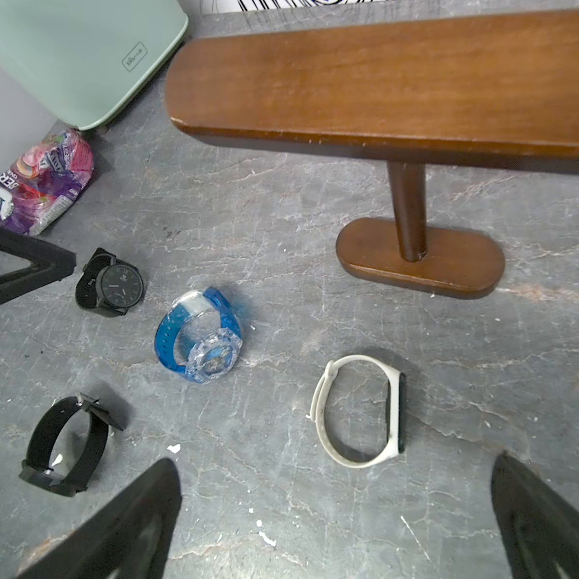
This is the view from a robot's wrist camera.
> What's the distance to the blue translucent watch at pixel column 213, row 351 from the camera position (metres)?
I'd say 0.243 metres.
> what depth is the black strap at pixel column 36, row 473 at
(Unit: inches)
Around 9.3 inches.
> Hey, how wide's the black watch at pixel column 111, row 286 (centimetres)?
About 6.0 centimetres.
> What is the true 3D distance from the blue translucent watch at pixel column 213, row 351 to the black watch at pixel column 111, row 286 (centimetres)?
15.9 centimetres
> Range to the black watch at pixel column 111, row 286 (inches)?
Looks like 12.6 inches.
